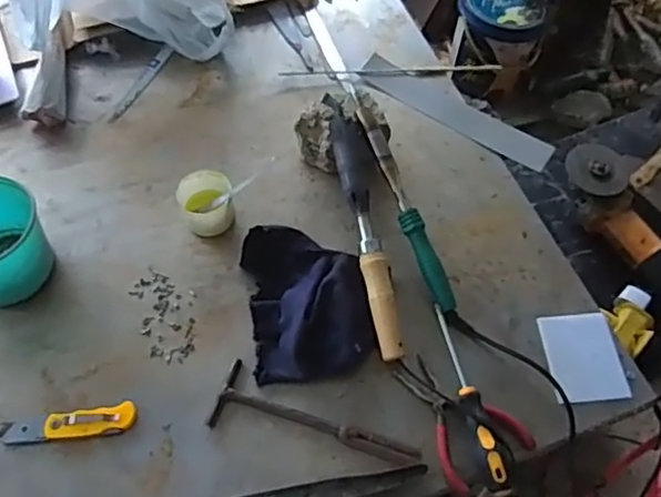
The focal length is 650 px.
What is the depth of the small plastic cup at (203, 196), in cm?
80.7
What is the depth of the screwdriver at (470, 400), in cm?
70.0
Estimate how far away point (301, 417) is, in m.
0.674
